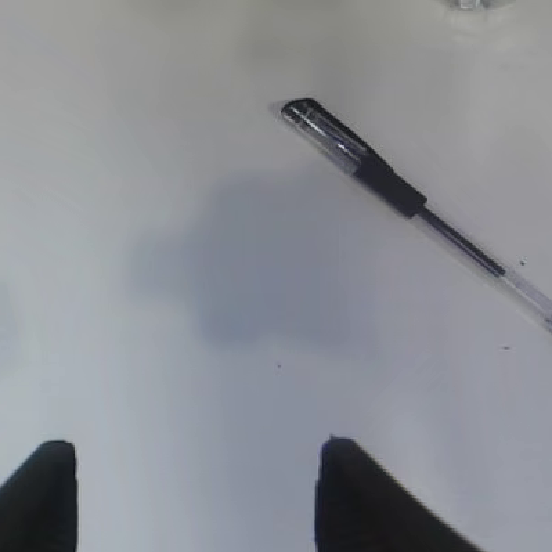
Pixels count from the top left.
the pen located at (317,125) offset left or right of the jaws (millimeters): right: 50
gripper advance to level with the pen (millimeters): 183
the pen height off gripper centerline, wrist view (millimeters): up: 44
